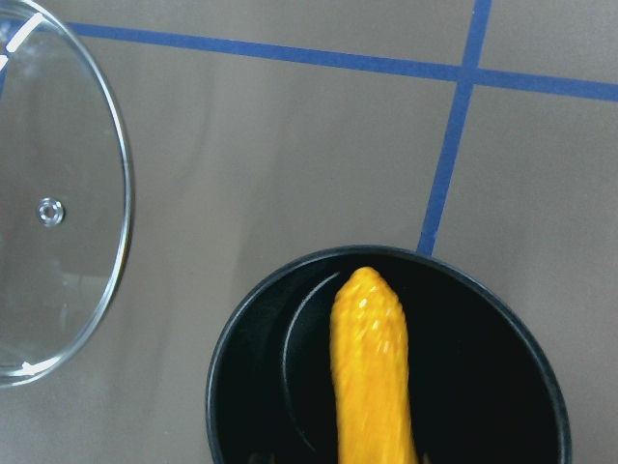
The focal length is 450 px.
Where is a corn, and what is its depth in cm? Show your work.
Position in the image: (373, 367)
Endpoints: (331, 369), (407, 364)
Size in pixels = √((407 − 331)² + (369 − 364)²) = 76 px
Physical size ≈ 4.0 cm
Depth = focal length × physical size / size in pixels = 450 × 4.0 / 76 = 23.7 cm
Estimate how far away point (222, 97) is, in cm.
33.6
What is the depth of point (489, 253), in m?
0.278
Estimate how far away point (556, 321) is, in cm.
26.6
